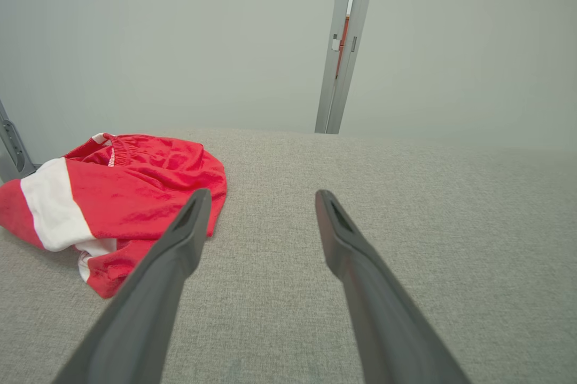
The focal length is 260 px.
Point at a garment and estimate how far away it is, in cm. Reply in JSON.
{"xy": [99, 203], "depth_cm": 21.3}
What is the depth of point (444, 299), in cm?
19.5
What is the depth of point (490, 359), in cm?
16.4
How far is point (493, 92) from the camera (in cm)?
67.0
